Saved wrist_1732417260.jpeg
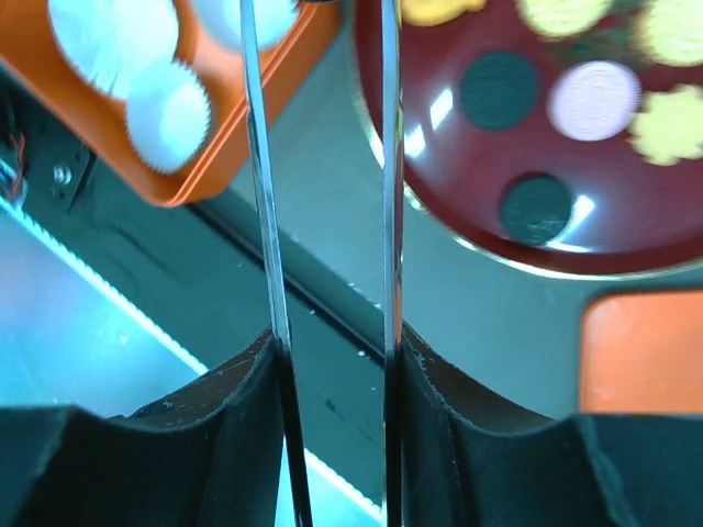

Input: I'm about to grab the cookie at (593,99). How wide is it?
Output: 4.9 centimetres
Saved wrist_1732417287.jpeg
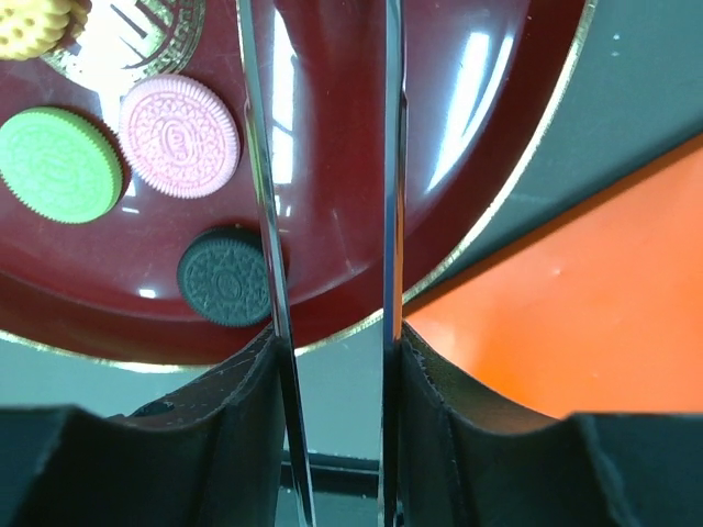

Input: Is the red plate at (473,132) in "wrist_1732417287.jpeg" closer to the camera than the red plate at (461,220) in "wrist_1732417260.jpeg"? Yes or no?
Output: yes
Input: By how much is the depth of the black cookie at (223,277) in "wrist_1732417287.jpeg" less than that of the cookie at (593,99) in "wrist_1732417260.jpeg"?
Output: 7.4 centimetres
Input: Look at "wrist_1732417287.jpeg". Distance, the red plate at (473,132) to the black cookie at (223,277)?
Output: 11.5 centimetres
